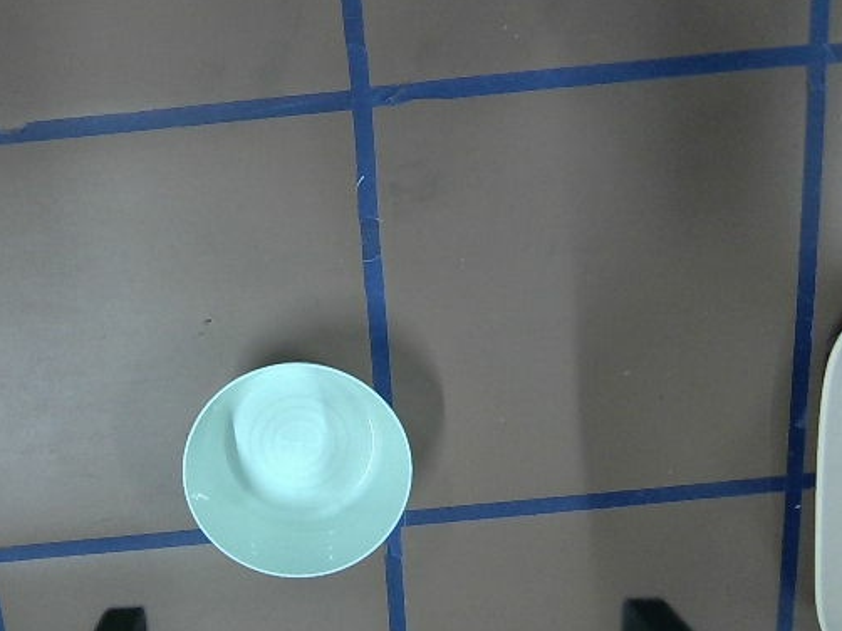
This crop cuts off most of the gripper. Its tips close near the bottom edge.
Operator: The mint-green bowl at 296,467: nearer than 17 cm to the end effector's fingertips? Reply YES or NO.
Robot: NO.
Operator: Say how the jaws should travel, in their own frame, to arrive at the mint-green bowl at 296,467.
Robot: 2.8 cm to the left / 4.8 cm down / 28.7 cm forward.
